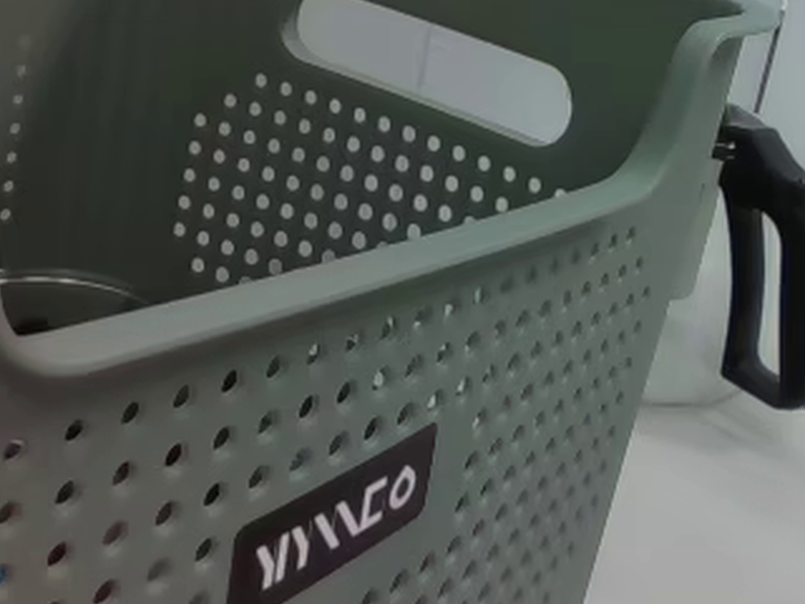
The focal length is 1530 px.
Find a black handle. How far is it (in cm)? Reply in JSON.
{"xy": [763, 179], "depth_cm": 59.1}
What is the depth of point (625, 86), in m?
0.449
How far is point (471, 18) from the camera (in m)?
0.481
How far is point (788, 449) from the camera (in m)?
0.614
